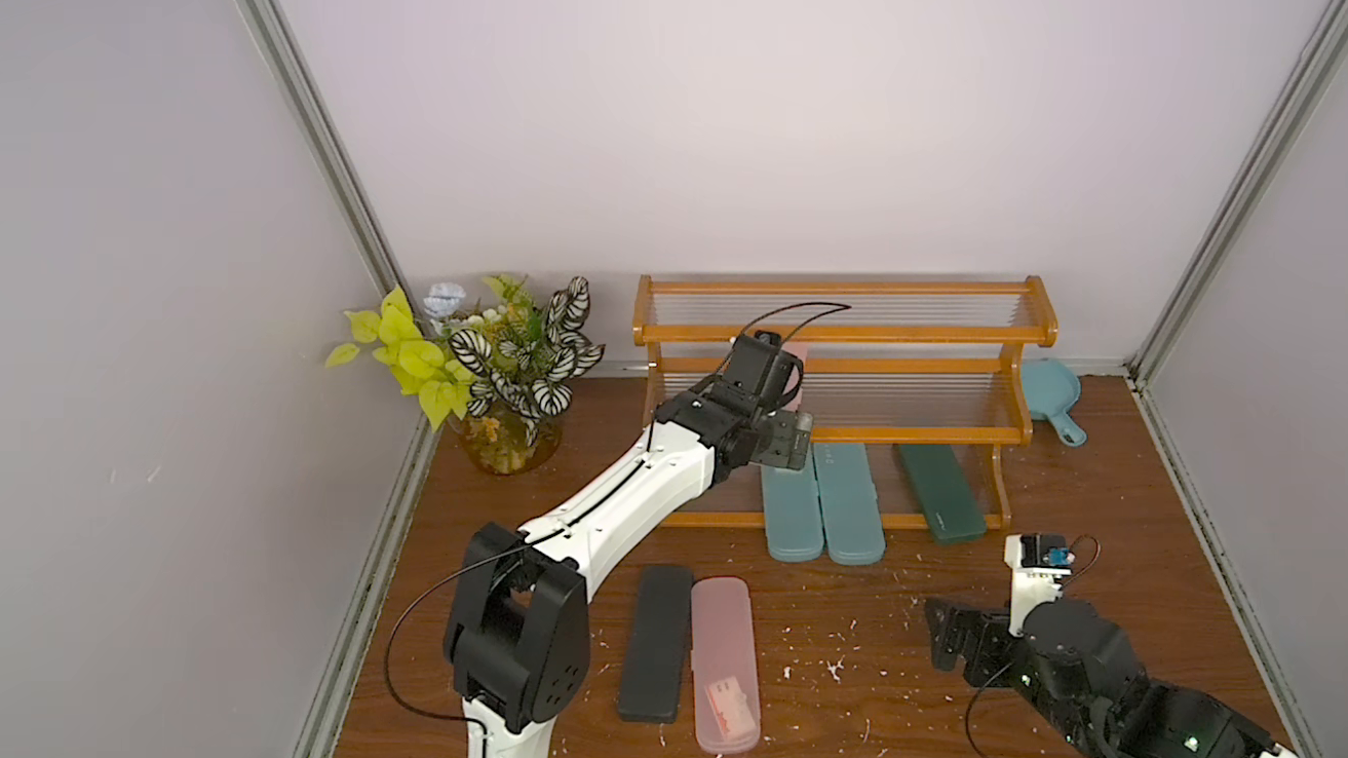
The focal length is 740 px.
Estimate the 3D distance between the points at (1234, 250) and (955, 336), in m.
0.494
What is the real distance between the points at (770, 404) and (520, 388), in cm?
32.6
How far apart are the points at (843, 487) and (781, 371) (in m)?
0.353
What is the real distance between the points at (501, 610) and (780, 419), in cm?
38.8
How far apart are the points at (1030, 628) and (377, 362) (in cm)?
79.7
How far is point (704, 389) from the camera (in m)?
0.728
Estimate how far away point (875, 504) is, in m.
1.019
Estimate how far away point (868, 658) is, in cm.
91.9
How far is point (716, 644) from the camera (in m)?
0.926
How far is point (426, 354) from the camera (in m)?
0.905
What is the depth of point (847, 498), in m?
1.030
